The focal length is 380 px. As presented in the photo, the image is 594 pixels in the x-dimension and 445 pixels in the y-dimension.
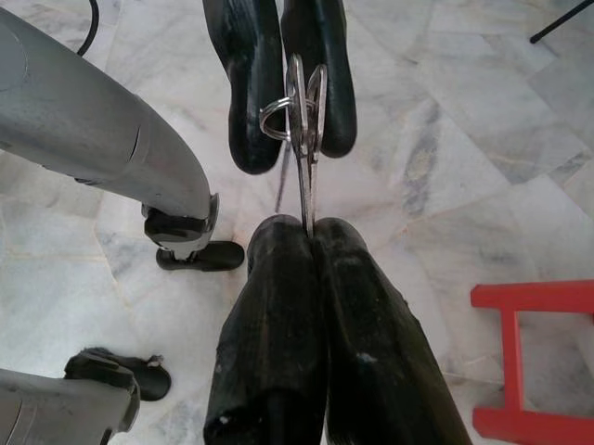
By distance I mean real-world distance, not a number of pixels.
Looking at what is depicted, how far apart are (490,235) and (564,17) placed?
2.352 feet

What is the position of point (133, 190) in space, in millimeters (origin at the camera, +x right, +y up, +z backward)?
(-160, 26, -362)

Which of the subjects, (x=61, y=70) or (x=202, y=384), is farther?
(x=202, y=384)

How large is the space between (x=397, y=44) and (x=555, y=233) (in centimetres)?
69.9

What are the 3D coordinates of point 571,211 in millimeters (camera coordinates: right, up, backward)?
(756, 14, -1018)

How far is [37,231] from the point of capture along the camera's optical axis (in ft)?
2.703

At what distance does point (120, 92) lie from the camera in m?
0.303

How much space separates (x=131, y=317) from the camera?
78.5 cm

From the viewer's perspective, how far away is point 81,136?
10.75 inches

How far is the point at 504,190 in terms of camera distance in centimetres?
100.9

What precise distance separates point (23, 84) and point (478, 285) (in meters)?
0.953

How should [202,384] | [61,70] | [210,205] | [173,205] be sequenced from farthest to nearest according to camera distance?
[202,384], [210,205], [173,205], [61,70]

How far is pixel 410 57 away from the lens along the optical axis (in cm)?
110.6

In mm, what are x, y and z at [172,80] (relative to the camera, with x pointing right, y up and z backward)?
(-331, 363, -983)

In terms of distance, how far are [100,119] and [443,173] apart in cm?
89.9

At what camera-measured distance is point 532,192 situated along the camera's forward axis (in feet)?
3.344

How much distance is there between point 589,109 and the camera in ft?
3.731

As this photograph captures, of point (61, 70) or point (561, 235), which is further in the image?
point (561, 235)

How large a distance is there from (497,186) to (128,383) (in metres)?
0.979

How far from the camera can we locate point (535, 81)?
114.4 centimetres

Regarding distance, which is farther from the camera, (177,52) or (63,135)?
(177,52)

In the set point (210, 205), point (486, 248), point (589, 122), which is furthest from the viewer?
point (589, 122)

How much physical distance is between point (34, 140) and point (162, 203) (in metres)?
0.170
